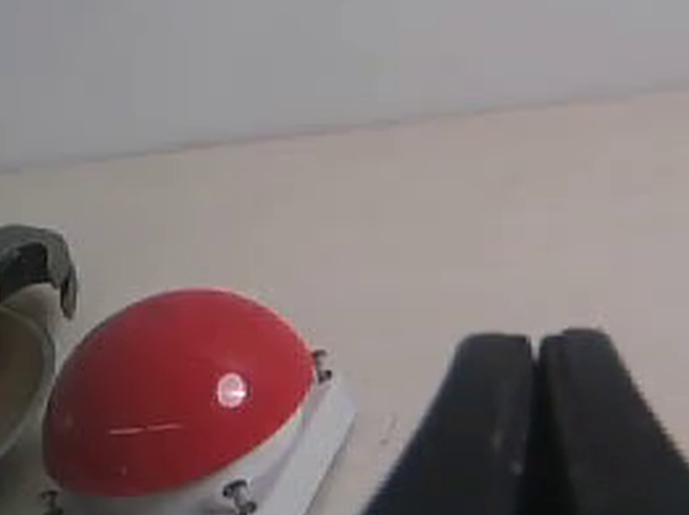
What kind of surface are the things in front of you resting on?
A plain, pale beige surface
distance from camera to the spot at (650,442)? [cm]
9.6 centimeters
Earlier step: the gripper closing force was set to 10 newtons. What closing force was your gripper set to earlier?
10 newtons
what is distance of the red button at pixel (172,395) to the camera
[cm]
44.7 centimeters
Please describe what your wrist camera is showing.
A glossy red dome on a white base with screws sits at the lower left of a pale, flat surface, beside a partly visible rounded object with a dark, curved piece. Two dark gripper fingers reach in from the lower right. A plain light grey area lies behind the surface.
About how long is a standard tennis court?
A standard tennis court is about 23.8 metres long.
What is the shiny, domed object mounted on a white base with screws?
A big red push button
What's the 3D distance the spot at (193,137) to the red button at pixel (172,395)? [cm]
35.0 centimeters
